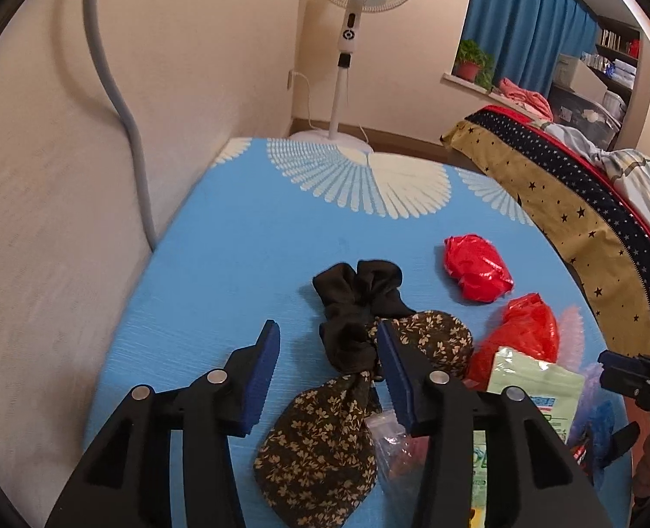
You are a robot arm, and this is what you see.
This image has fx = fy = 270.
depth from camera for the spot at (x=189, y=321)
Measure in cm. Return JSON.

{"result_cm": 15.3}

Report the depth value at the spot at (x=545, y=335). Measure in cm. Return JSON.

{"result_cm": 11.0}

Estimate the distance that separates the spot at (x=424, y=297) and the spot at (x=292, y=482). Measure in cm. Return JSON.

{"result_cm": 16.4}

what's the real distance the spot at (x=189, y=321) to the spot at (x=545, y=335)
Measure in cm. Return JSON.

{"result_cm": 21.9}

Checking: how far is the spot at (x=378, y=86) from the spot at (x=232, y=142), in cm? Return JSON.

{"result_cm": 111.4}

